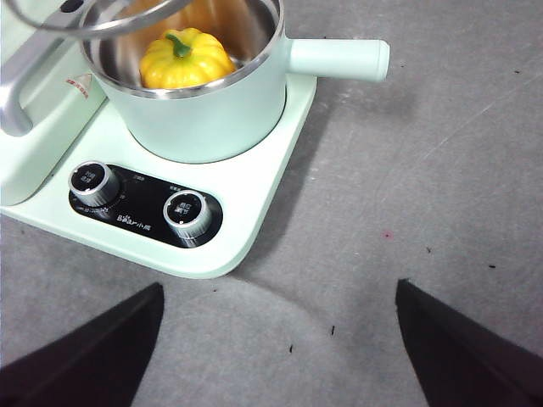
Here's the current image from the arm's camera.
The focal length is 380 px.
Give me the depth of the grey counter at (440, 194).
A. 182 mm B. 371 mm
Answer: B
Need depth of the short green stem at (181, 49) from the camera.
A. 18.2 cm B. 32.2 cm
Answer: B
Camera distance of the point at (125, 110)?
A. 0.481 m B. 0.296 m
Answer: B
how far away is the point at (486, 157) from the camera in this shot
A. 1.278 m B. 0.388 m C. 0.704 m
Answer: B
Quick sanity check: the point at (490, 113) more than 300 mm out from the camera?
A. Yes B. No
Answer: A
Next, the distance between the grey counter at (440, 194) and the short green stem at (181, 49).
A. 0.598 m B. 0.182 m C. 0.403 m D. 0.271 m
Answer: D
